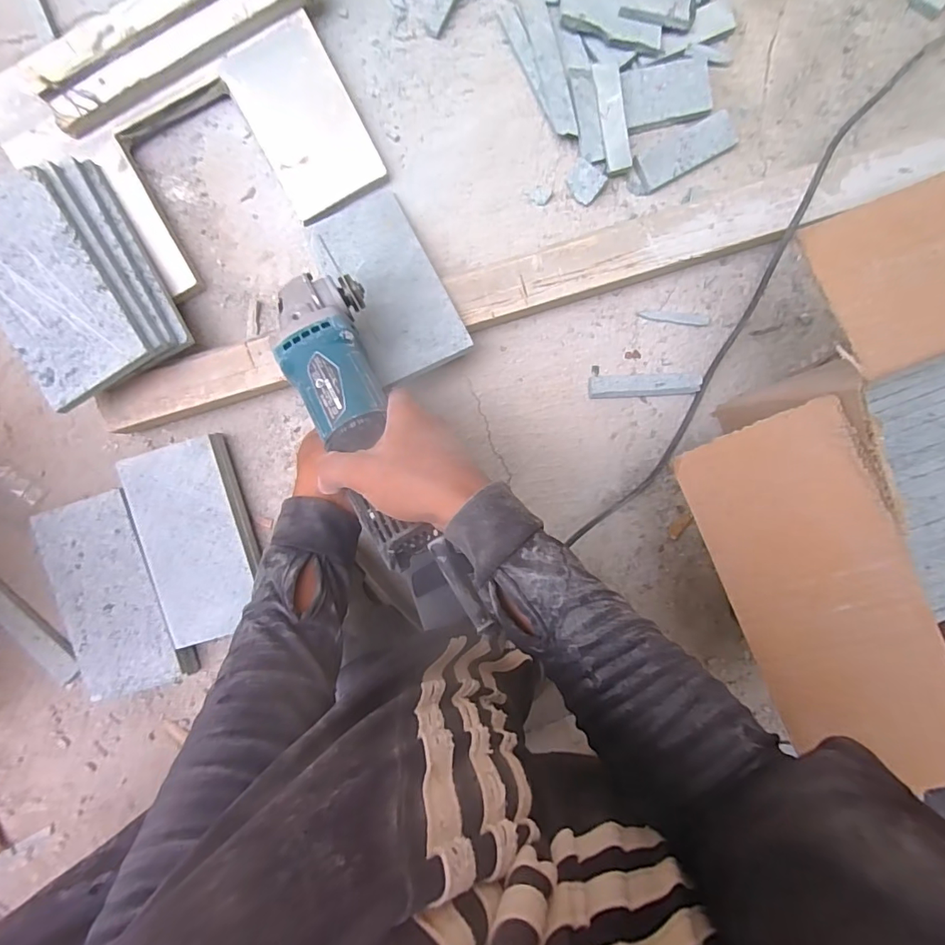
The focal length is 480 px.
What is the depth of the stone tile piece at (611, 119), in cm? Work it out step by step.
Edge pixels: (604, 63), (620, 173)
Actual span ≈ 11.0 cm
Span in pixels = √((620 - 604)² + (173 - 63)²) = 111 px
Distance = focal length × actual span / span in pixels = 480 × 11.0 / 111 = 47.6 cm
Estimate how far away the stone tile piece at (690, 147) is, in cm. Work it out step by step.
Edge pixels: (629, 181), (733, 124)
Actual span ≈ 12.0 cm
Span in pixels = √((733 - 629)² + (181 - 124)²) = 119 px
Distance = focal length × actual span / span in pixels = 480 × 12.0 / 119 = 48.4 cm
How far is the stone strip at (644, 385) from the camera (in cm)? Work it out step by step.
Edge pixels: (588, 387), (700, 384)
Actual span ≈ 11.8 cm
Span in pixels = √((700 - 588)² + (387 - 384)²) = 112 px
Distance = focal length × actual span / span in pixels = 480 × 11.8 / 112 = 50.6 cm
